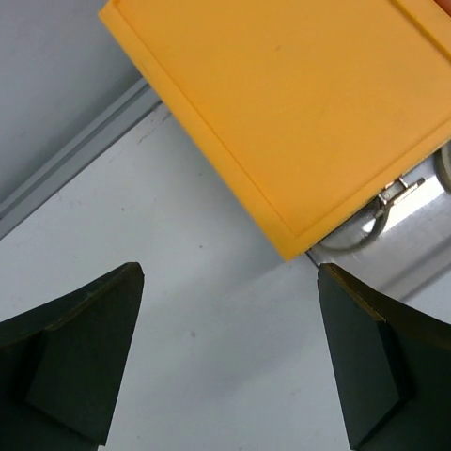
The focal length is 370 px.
**With 6 centimeters more along my pointing direction, would I still be short of the yellow lid? True or false?**
true

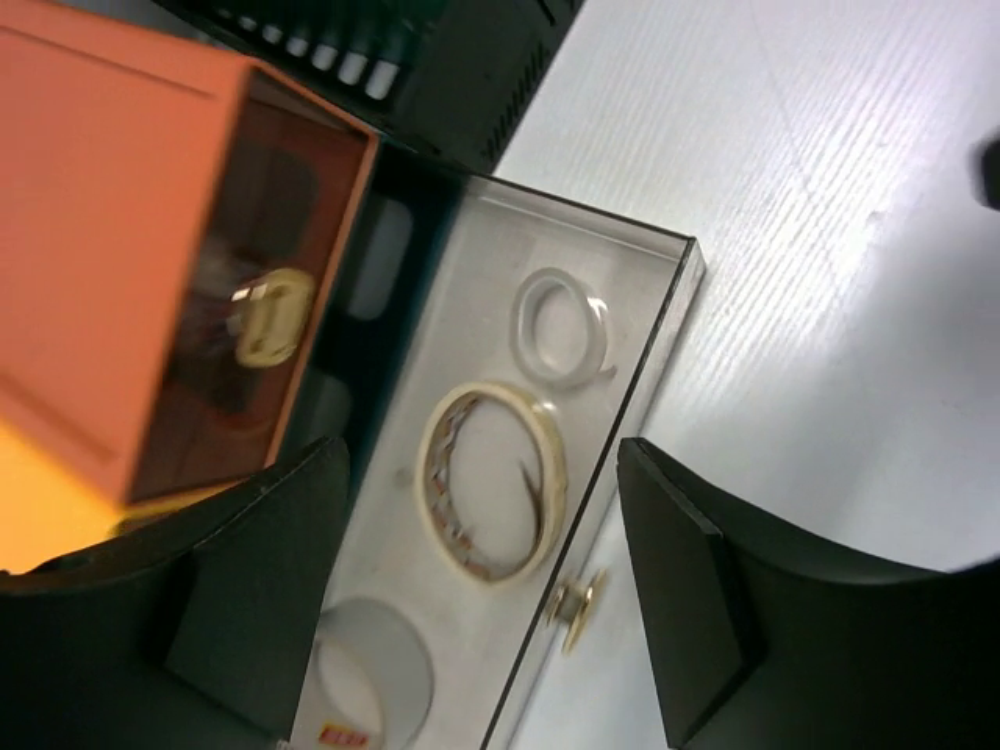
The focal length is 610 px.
**With 10 centimeters more along my pointing direction, would I still be short of the tape roll @ <432, 488>? True or false?**
false

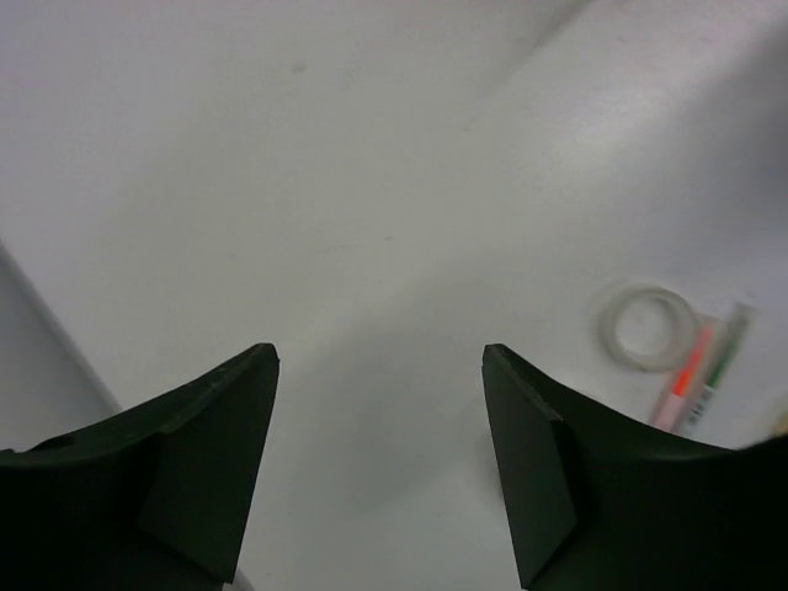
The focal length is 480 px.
**With 3 centimeters more along my pointing direction, would I still be short of the green pen? True or false?**
true

